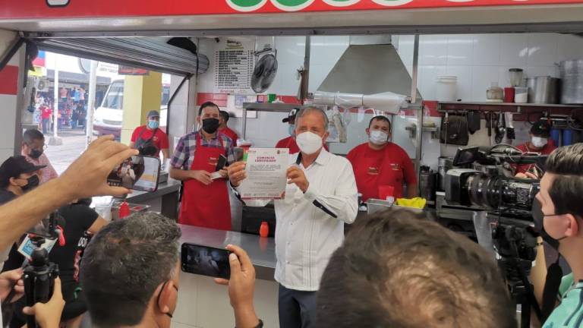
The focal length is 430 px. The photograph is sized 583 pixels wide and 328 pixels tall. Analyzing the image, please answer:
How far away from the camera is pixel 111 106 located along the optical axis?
844 cm

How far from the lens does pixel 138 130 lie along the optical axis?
20.2 ft

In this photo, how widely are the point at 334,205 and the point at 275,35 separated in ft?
4.23

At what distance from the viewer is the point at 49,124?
759 cm

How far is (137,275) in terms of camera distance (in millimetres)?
1124

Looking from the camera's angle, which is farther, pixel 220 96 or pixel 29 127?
pixel 220 96

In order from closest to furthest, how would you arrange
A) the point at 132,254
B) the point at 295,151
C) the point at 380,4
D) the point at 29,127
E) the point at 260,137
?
the point at 132,254 → the point at 380,4 → the point at 29,127 → the point at 295,151 → the point at 260,137

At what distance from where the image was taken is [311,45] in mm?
6660

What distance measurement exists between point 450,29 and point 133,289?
2.22 meters

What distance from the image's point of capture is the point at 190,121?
6973mm

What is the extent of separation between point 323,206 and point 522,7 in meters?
1.38

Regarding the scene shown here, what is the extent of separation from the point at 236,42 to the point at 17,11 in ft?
13.6

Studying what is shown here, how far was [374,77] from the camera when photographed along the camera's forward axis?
15.6ft

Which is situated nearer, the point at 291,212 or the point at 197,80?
the point at 291,212

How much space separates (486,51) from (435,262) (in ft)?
20.1

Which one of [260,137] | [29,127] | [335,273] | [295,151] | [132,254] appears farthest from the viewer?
[260,137]

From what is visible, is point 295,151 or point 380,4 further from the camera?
point 295,151

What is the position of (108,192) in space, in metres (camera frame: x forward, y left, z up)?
(1.15, 0.49, -0.08)

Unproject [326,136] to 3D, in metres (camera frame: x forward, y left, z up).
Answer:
(2.61, -0.22, 0.17)

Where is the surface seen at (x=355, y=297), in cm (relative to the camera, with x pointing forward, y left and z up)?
(54, -8, -17)

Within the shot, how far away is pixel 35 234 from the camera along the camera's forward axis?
138 cm

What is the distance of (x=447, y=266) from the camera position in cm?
55

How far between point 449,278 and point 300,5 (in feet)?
6.93
